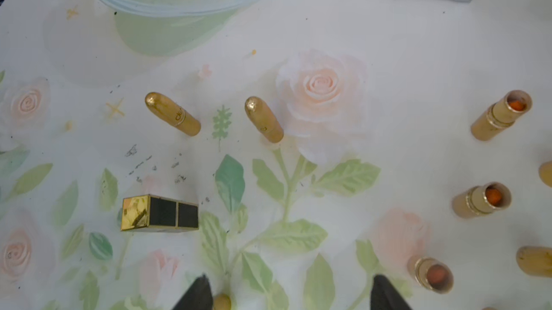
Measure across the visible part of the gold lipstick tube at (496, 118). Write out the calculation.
Real size ≈ 5.5 cm
Edges: (473, 136), (528, 95)
Apparent size = √((528 - 473)² + (136 - 95)²) = 69 px
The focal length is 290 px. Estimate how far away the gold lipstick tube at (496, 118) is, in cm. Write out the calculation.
Distance = focal length × real size / apparent size = 290 × 5.5 / 69 = 23.1 cm
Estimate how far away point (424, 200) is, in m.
0.25
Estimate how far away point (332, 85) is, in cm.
29.7
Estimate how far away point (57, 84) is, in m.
0.38
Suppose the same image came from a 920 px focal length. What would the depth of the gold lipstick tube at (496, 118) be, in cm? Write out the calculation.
Distance = focal length × real size / apparent size = 920 × 5.5 / 69 = 73.3 cm
